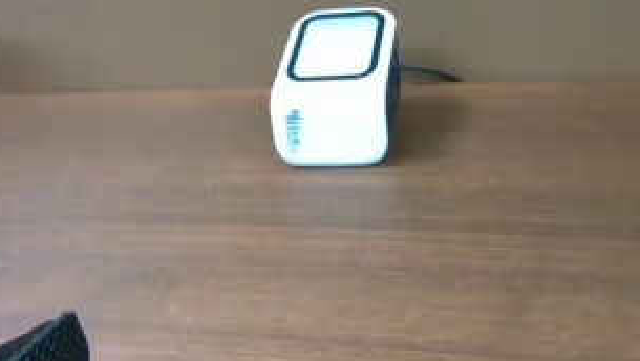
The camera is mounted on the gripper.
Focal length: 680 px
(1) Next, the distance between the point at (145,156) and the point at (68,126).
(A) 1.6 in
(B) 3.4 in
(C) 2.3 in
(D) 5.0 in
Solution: D
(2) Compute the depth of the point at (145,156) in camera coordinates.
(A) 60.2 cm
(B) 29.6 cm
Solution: A
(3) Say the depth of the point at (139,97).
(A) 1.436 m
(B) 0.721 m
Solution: B
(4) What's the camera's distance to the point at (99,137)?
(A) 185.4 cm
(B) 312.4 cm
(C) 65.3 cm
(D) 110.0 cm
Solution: C
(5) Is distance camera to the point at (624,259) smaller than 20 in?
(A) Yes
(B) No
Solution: A
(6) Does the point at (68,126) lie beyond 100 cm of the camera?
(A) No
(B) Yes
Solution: A
